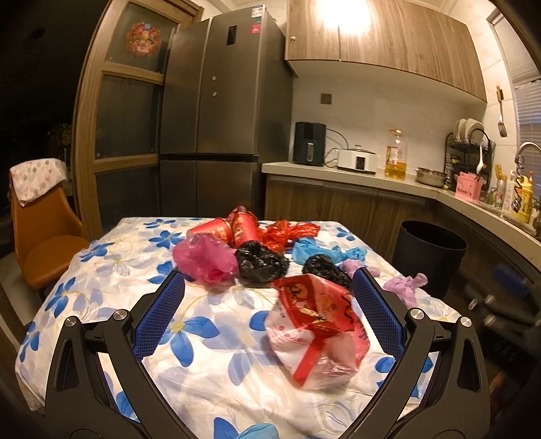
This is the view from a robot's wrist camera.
> Tell me whether the point at <416, 138> is closer to the camera than the point at <156, 317>. Yes or no?
No.
> Tell me whether the point at <416, 162> is closer to the camera than the point at <126, 290>. Yes or no?
No.
> Tell me whether the point at <177, 297> is closer to the camera than the point at <278, 288>. Yes or no?
Yes.
> The point at <177, 297> from the point at <416, 138>, distance?
Roughly 175.8 centimetres.
